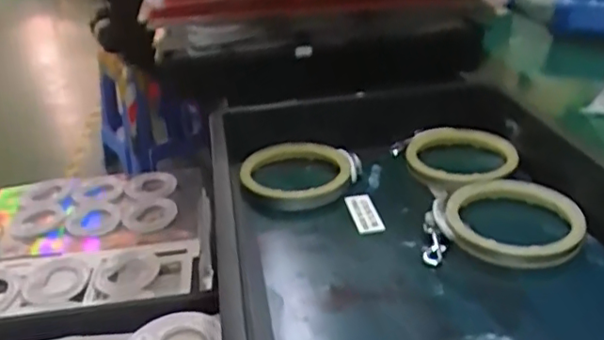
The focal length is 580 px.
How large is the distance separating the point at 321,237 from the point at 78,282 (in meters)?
0.755

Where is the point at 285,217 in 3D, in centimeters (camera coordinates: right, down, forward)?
(-1.7, 4.9, 59.8)

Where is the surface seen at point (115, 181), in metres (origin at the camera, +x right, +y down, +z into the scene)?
(-0.517, 0.033, 1.614)

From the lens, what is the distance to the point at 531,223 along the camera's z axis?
578mm

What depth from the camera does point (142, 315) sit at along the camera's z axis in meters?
0.797

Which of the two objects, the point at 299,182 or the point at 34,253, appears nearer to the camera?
the point at 299,182

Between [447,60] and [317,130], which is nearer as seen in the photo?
[317,130]

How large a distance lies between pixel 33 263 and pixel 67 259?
70 millimetres

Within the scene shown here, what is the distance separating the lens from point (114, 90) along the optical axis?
1980mm

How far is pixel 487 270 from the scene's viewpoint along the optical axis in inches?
20.16

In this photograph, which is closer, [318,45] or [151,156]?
[318,45]

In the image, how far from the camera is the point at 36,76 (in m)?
2.254

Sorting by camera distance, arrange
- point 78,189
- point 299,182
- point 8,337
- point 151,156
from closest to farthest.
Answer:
1. point 299,182
2. point 8,337
3. point 78,189
4. point 151,156

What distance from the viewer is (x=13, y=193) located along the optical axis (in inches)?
57.67

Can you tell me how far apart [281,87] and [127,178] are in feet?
2.620

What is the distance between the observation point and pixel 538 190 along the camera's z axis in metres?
0.593

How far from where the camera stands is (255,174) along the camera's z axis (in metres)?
0.678

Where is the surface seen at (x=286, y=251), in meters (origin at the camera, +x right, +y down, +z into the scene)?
(-0.015, 0.077, 0.551)

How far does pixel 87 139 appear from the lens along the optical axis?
2268 millimetres

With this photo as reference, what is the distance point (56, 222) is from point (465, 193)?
1.063m

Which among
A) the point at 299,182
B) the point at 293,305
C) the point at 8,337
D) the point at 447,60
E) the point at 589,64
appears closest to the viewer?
the point at 293,305

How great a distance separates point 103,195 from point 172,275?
1.302 ft

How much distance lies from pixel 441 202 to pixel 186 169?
1150 millimetres
